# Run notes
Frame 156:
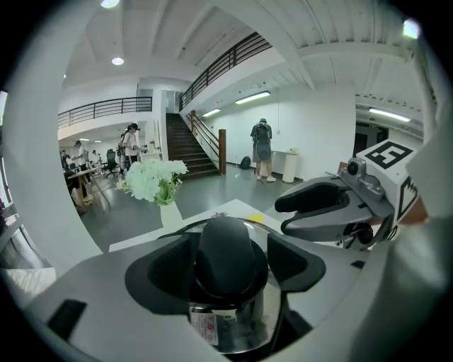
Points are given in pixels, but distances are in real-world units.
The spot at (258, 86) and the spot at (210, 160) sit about 2.62 m from each other.
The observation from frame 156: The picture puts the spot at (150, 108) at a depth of 4.25 m.
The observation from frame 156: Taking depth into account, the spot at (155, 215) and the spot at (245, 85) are 3.50 m apart.
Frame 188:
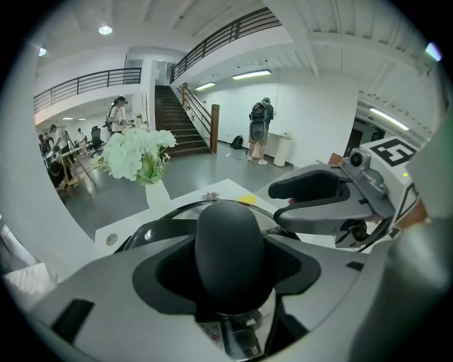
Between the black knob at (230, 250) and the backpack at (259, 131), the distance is 2.48 m.
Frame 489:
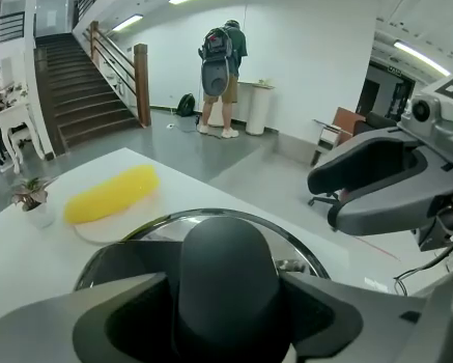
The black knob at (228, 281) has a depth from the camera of 0.09 m.
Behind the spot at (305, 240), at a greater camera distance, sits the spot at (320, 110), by 1.91 m.
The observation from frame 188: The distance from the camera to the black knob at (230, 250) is 0.08 m.
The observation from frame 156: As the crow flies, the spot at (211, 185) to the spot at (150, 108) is 5.81 m.
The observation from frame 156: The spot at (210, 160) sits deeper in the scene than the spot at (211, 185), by 0.98 m.
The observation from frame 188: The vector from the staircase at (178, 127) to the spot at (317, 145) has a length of 3.73 m.
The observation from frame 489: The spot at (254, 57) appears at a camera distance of 2.25 m.
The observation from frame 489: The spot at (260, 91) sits 2.07 m from the camera.
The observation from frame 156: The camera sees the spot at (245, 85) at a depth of 2.19 m.
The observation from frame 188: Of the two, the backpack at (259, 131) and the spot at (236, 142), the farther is the spot at (236, 142).
